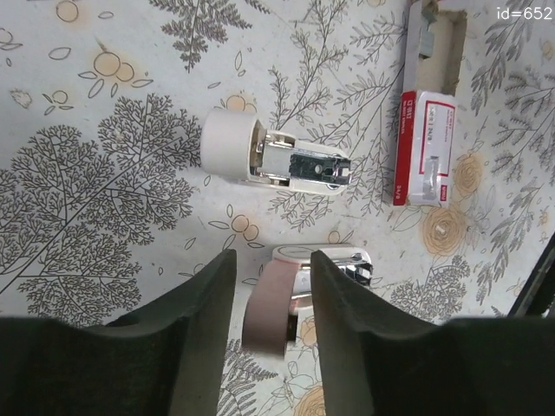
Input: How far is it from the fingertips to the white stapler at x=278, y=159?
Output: Approximately 4.5 centimeters.
